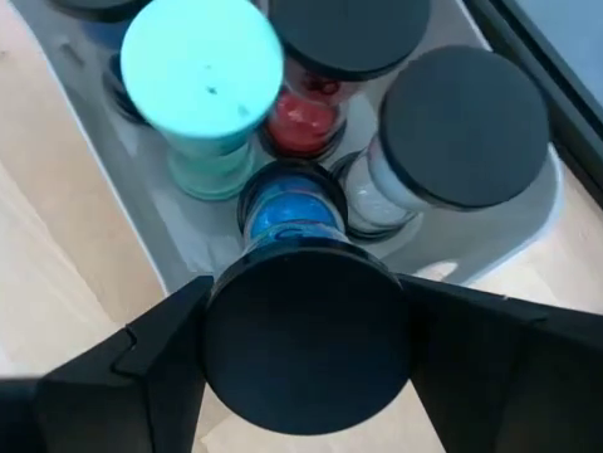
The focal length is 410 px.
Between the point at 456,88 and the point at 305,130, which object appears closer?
the point at 456,88

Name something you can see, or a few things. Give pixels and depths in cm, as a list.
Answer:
- teal lid [201,63]: 11.0 cm

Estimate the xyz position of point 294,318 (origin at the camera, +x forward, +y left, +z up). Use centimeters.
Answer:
(8.7, 0.2, -2.0)

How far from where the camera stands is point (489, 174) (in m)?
0.12

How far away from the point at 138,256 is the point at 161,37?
11.6 centimetres

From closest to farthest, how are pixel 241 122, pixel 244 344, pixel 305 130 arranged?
pixel 244 344 < pixel 241 122 < pixel 305 130

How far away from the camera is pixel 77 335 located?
186mm

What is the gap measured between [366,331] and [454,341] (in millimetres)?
19

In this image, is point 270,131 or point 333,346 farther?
point 270,131

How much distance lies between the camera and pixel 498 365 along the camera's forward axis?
6.6cm

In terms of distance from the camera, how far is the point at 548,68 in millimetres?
226

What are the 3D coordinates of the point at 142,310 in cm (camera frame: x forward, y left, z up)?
(19.3, 7.7, -4.1)

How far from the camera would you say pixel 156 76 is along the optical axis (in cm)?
10.8

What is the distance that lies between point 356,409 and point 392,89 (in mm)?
83

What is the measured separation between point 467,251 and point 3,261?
0.21 m

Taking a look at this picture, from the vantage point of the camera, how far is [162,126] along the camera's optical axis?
108 millimetres

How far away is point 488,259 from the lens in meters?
0.14

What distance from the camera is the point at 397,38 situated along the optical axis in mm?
117
